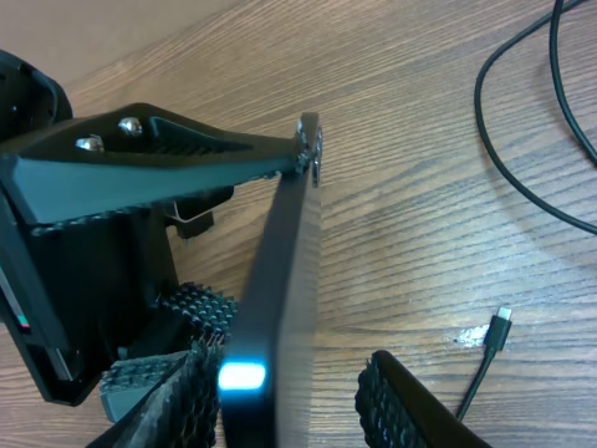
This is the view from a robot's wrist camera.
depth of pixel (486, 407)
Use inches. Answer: 10.1 in
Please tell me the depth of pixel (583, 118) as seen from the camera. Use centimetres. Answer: 27.9 cm
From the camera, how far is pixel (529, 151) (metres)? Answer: 0.289 m
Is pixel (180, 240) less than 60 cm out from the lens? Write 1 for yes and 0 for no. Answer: 1
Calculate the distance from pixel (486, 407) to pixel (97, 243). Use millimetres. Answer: 249 mm
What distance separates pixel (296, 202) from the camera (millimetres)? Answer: 100 mm
